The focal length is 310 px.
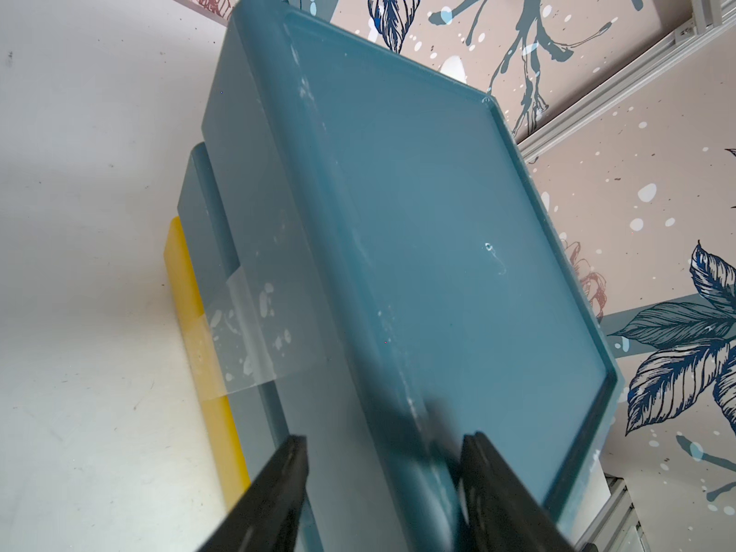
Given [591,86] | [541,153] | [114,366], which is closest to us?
[114,366]

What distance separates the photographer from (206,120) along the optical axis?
163 mm

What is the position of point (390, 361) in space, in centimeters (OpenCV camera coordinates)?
(0.7, 2.4, 9.4)

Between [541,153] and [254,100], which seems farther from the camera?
[541,153]

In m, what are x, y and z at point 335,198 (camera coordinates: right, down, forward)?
(-0.011, -0.025, 0.107)

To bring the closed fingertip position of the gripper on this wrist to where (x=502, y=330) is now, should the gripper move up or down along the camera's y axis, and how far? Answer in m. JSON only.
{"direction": "up", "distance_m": 0.025}

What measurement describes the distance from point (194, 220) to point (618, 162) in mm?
831

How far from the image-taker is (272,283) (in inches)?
5.13

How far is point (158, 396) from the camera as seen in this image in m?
0.242

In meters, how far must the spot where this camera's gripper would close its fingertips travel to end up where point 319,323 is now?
0.042

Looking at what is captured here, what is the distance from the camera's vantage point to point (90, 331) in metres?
0.233

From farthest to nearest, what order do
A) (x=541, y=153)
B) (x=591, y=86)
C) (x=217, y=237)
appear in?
(x=541, y=153) → (x=591, y=86) → (x=217, y=237)

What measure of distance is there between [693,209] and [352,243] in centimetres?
78.3

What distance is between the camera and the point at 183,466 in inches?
9.31

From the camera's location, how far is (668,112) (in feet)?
1.920

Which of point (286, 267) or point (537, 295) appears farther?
point (537, 295)

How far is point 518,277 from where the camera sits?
0.554ft

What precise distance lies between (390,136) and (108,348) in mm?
244

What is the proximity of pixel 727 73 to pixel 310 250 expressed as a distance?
0.862 meters

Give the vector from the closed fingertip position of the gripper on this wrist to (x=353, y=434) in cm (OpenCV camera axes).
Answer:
(-1.0, -0.2, 0.3)

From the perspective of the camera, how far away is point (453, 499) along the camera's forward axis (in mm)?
89

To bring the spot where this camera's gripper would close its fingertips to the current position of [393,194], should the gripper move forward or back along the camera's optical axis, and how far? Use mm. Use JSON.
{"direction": "forward", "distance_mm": 33}

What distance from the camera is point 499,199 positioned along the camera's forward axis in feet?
0.615

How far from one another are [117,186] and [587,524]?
2.541ft

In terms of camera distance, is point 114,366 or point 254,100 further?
point 114,366

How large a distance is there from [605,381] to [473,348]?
13.2 cm

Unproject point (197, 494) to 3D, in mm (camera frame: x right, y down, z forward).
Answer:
(-123, 149, 236)
